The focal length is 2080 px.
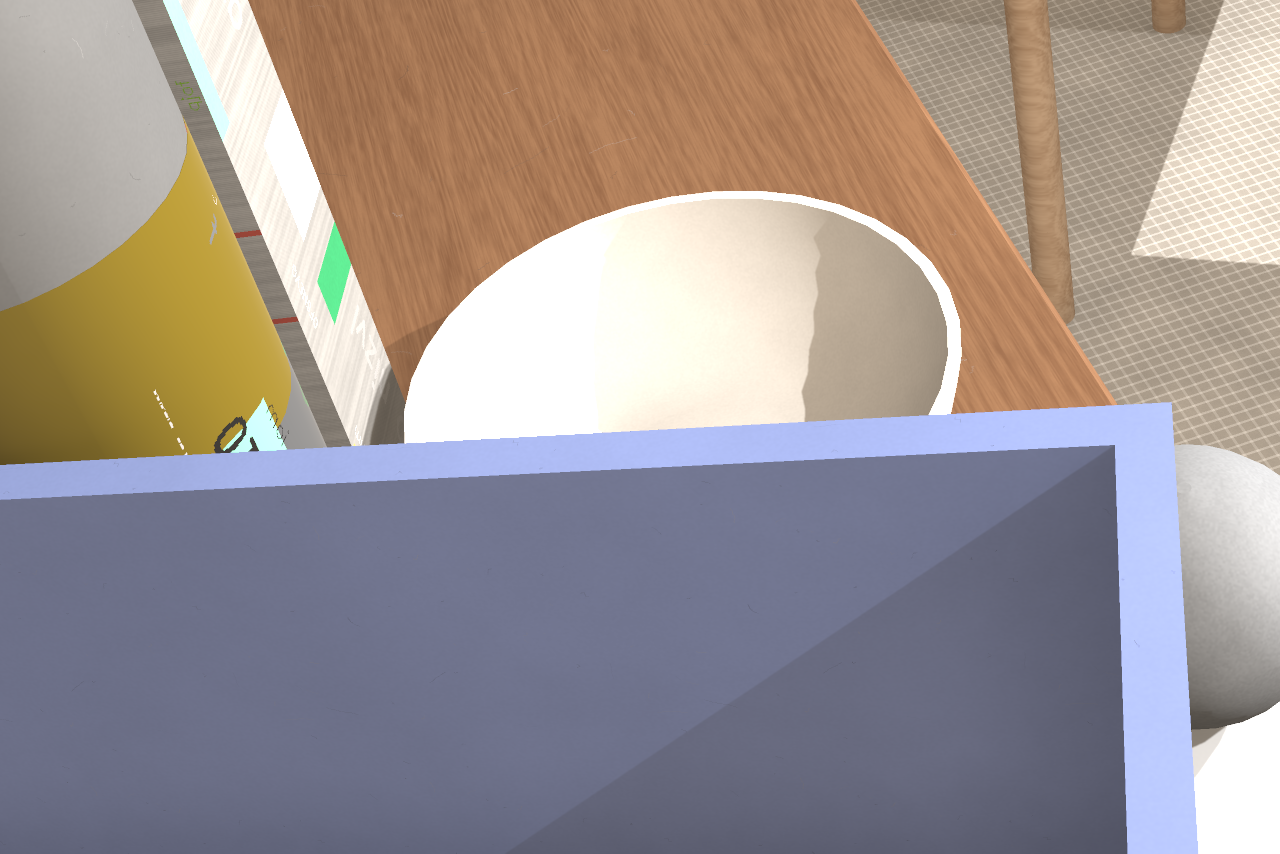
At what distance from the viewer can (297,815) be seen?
427mm

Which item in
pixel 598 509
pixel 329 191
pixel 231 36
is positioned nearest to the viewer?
pixel 598 509

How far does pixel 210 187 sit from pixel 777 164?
0.786 ft

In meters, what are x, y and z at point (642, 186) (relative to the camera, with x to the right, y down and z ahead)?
(0.001, -0.070, 0.605)

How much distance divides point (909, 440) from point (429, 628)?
0.099m

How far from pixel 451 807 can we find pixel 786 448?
0.125m

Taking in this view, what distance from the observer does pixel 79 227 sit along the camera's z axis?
1.172 ft

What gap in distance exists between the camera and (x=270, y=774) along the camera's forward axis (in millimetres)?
418

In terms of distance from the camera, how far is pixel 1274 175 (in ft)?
5.297

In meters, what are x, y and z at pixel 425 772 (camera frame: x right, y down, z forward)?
(-0.042, 0.068, 0.410)

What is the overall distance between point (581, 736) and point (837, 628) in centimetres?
6.1

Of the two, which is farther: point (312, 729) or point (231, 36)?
point (231, 36)

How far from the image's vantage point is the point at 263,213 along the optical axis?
443mm

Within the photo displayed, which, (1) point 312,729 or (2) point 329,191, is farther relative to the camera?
(2) point 329,191

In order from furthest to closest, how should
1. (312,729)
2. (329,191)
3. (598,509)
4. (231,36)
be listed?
(329,191) > (231,36) > (312,729) > (598,509)

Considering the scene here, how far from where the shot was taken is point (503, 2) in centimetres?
69.6

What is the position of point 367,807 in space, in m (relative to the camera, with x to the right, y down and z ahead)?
(-0.055, 0.077, 0.422)

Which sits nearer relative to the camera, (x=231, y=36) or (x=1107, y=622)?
(x=1107, y=622)

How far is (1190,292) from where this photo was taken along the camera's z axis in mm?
1539

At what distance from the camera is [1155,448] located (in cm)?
32.0

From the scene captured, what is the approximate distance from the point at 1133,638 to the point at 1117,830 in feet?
0.360

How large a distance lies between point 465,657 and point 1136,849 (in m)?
0.149

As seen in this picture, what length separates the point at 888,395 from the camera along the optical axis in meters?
0.497
